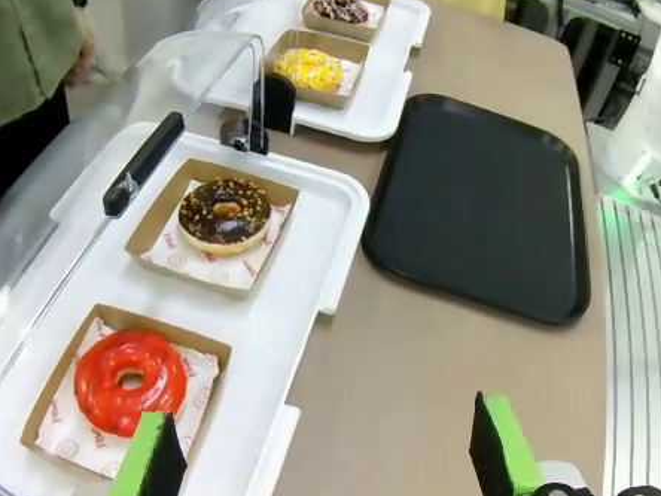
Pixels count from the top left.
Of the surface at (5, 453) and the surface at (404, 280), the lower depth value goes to the surface at (5, 453).
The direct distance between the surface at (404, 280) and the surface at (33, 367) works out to 0.369m.
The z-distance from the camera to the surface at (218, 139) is 0.636m.
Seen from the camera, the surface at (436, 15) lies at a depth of 0.974m.
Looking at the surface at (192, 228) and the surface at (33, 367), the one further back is the surface at (192, 228).
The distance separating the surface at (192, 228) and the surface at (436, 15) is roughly 0.718m.
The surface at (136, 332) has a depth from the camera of 0.426m.
